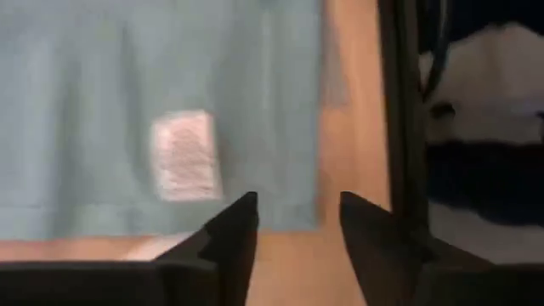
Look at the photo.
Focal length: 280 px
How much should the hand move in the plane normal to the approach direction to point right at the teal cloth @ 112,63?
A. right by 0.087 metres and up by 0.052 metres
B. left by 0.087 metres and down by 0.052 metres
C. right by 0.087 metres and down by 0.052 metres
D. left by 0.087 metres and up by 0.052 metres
D.
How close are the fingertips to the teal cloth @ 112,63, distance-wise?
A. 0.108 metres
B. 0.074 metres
A.
